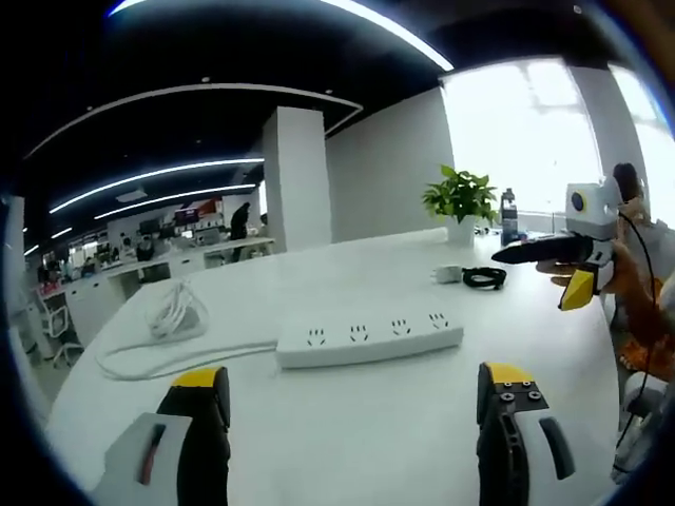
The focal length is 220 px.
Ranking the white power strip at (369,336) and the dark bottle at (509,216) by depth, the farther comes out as the dark bottle.
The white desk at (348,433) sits 128 millimetres from the camera.
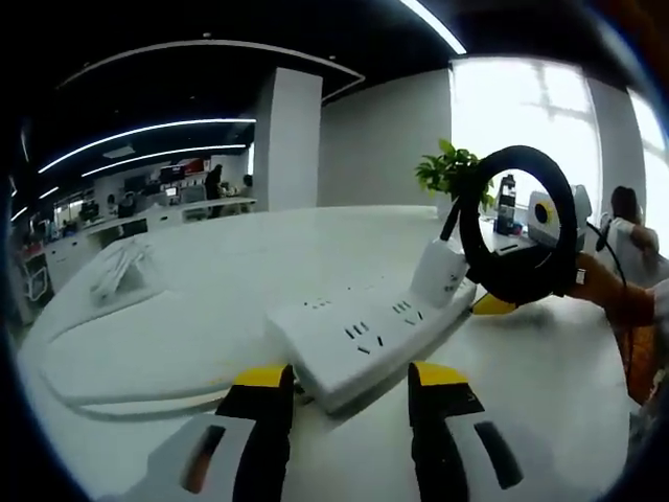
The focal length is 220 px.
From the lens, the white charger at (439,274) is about 167 millimetres away.
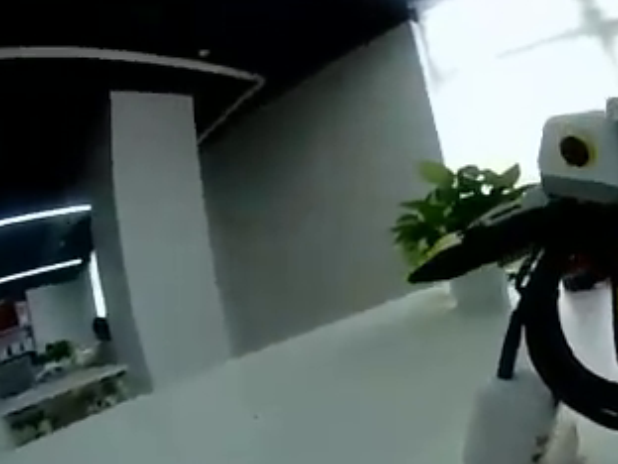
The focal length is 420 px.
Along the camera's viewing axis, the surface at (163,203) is 2804 millimetres out.
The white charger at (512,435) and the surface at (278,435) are 318 millimetres apart.
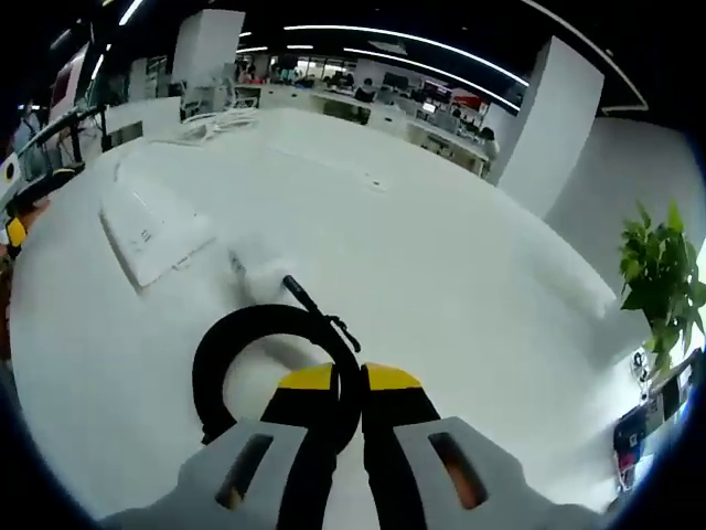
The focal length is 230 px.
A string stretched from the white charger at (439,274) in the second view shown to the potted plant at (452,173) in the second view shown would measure 798 millimetres.
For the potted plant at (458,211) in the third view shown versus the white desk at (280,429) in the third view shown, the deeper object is the potted plant.
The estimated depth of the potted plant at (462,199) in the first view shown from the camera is 857 millimetres.
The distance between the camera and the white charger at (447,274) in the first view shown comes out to 424 millimetres.
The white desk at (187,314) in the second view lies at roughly 184 millimetres from the camera.
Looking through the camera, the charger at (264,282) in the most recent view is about 189 millimetres away.
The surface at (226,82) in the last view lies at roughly 2269 millimetres from the camera.
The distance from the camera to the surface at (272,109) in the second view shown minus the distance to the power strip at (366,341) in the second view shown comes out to 1959 millimetres.
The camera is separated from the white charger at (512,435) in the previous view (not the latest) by 148 millimetres.
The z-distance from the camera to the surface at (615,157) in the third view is 218 millimetres.
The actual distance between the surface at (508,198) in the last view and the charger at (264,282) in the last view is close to 861 millimetres.
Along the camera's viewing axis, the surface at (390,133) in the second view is 2489 millimetres out.
